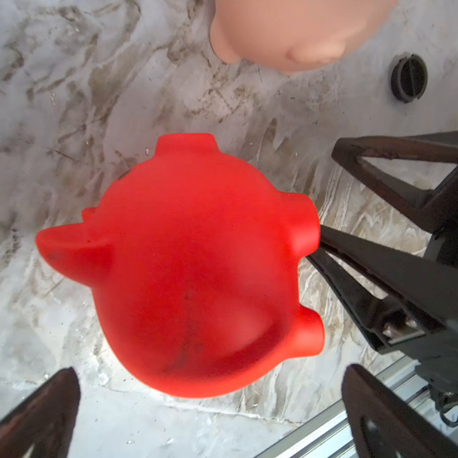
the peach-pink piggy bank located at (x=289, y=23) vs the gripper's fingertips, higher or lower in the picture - Higher.
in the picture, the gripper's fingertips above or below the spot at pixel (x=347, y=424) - Above.
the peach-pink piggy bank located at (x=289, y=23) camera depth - 125 mm.
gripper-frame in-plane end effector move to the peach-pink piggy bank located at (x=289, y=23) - Right: 36 mm and up: 110 mm.
